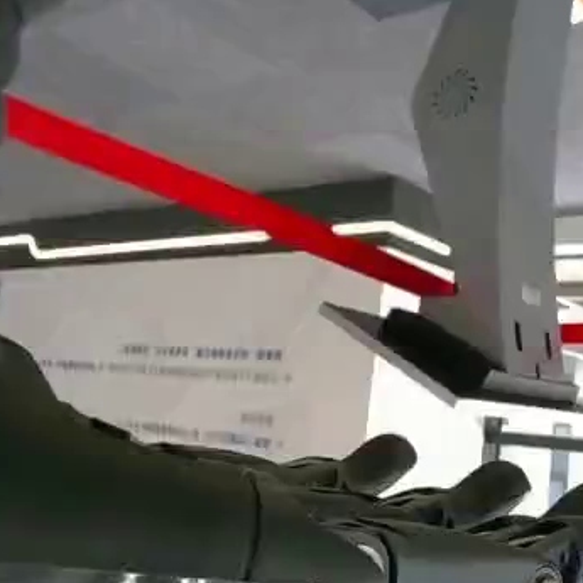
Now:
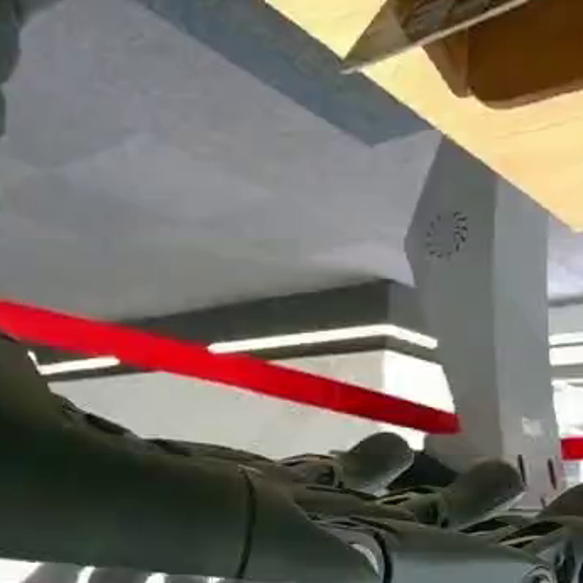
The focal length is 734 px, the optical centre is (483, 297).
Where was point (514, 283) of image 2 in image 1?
[522, 151]
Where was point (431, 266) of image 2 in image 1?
[438, 127]
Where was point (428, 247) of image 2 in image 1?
[434, 107]
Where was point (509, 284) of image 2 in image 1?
[516, 152]
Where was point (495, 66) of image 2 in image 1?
out of view
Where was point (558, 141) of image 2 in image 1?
out of view
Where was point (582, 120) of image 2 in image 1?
out of view
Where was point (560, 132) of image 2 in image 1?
out of view
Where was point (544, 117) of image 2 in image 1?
out of view
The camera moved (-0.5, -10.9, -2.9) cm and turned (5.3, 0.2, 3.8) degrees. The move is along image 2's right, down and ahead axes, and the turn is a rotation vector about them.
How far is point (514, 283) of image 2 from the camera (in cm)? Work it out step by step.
Match in image 1: (522, 151)
Lens distortion: small
Without the rotation = (522, 151) rotated by (-5.3, -0.2, -3.8) degrees = (512, 218)
Shift in y = 218 − 283 = -65 px
Pixels from centre = 218 − 297 = -79 px
Depth = (focal length × move down − pixels from centre × move ahead) ÷ shift = (734 × (-10.9) − (-79) × (-2.9)) ÷ (-65) = (-8000.6 − 229.1) ÷ (-65) = -8229.7 ÷ (-65) = 126.6 cm
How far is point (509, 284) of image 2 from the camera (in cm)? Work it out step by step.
Match in image 1: (516, 152)
Lens distortion: small
Without the rotation = (516, 152) rotated by (-5.3, -0.2, -3.8) degrees = (506, 220)
Shift in y = 220 − 284 = -64 px
Pixels from centre = 220 − 297 = -77 px
Depth = (focal length × move down − pixels from centre × move ahead) ÷ shift = (734 × (-10.9) − (-77) × (-2.9)) ÷ (-64) = (-8000.6 − 223.3) ÷ (-64) = -8223.9 ÷ (-64) = 128.5 cm
